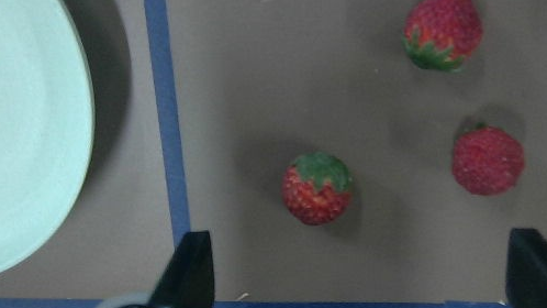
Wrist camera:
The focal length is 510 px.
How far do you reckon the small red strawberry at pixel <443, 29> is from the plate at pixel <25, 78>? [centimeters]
18.4 centimeters.

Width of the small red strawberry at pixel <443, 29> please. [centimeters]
3.2 centimeters.

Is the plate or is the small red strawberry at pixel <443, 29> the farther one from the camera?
The plate.

